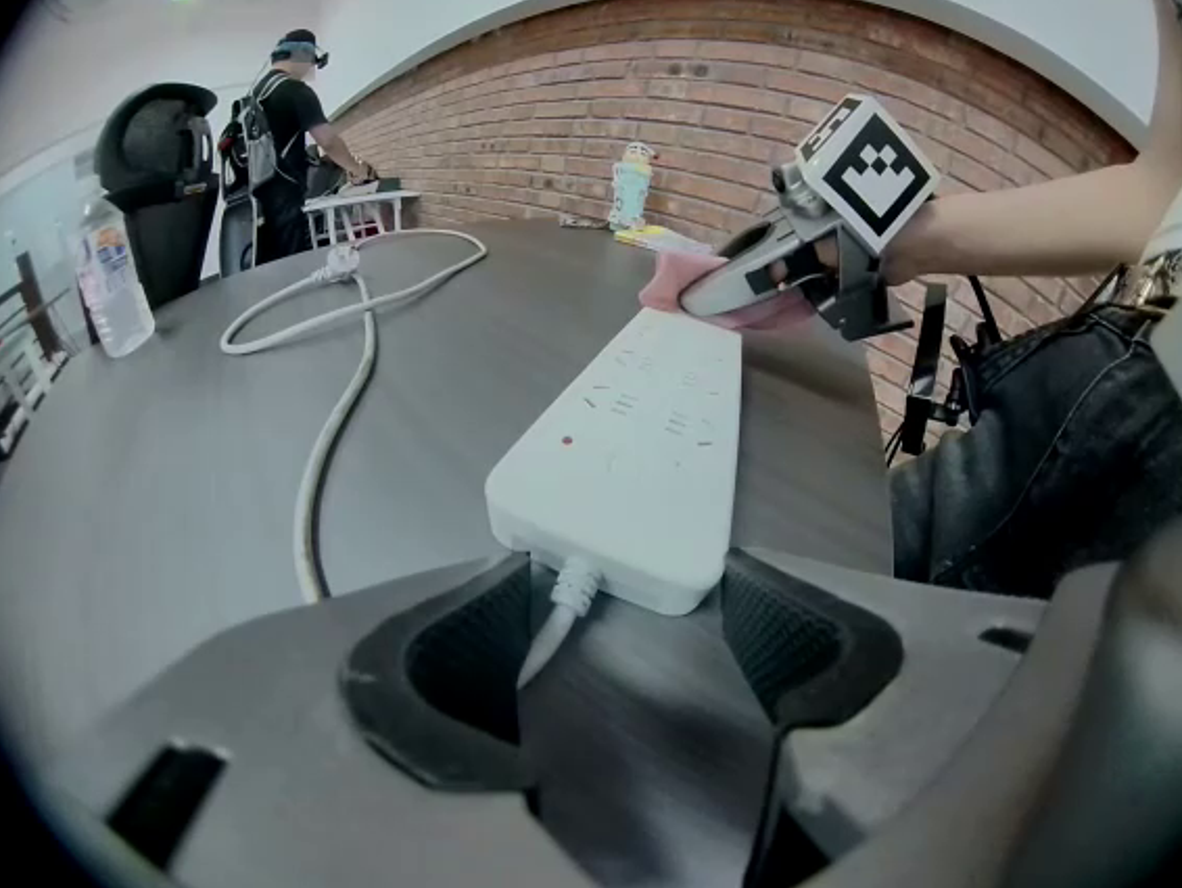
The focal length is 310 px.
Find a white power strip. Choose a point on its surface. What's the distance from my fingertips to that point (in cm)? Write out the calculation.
Where the fingertips would meet: at (648, 547), depth ≈ 11.0 cm
White power strip: at (637, 429), depth ≈ 13.2 cm
Forward = object depth - fingertip depth = 13.2 - 11.0 = 2.2 cm
Right of the fingertips ≈ -0.3 cm
Down from the fingertips ≈ -4.2 cm
Total distance = sqrt(forward^2 + right^2 + down^2) = sqrt(2.2^2 + (-0.3)^2 + (-4.2)^2) = 4.8 cm
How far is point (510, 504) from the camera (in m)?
0.095
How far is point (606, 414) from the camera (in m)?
0.135
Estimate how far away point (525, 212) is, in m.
1.033
